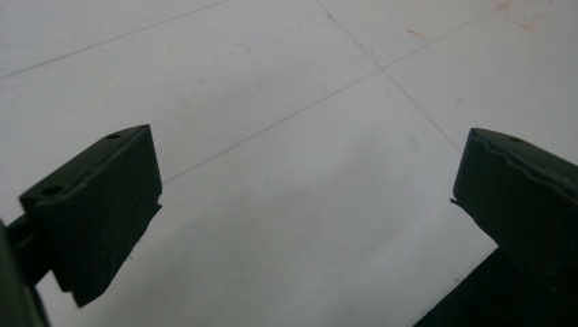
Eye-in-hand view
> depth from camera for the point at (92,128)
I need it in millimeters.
Somewhere near 140mm.
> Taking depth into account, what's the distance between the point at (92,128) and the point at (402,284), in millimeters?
Straight line: 158mm.
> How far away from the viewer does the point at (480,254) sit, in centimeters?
13.5cm from the camera.
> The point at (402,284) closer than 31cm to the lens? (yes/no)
Yes.
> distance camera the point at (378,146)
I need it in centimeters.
Approximately 15.3cm.
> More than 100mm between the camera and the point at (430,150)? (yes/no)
Yes.
